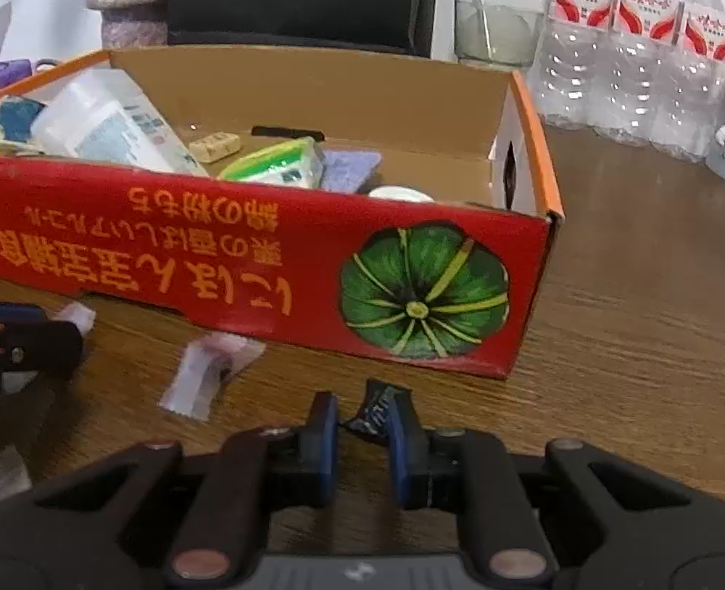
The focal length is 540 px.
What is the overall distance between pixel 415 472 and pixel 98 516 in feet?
0.18

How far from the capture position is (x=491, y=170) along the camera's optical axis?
0.36 m

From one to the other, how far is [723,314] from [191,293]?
272mm

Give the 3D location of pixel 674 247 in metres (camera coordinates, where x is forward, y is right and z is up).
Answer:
(0.307, 0.203, 0.029)

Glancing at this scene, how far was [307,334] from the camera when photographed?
208 millimetres

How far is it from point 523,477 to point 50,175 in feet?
0.65

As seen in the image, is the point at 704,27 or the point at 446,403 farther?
the point at 704,27

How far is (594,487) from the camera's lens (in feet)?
0.24

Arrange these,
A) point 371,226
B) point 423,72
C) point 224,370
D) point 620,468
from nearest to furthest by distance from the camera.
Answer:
point 620,468
point 371,226
point 224,370
point 423,72

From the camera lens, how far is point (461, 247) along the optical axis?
169 millimetres

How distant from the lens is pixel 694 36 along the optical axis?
1.258 feet

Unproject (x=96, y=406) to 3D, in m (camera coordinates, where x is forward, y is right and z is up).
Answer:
(0.179, -0.098, -0.042)

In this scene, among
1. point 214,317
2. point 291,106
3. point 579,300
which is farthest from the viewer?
point 291,106

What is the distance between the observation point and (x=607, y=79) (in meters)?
0.45

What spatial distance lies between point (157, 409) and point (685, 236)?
0.34 meters

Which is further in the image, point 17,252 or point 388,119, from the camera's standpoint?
point 388,119

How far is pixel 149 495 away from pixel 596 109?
1.706ft

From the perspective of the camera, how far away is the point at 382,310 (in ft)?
0.63

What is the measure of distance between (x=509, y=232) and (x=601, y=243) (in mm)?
171

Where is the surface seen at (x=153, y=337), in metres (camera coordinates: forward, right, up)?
(0.212, -0.087, -0.018)

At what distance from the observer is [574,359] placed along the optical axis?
0.22 m

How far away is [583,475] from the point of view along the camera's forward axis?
77mm

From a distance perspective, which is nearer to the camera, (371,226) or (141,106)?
(371,226)
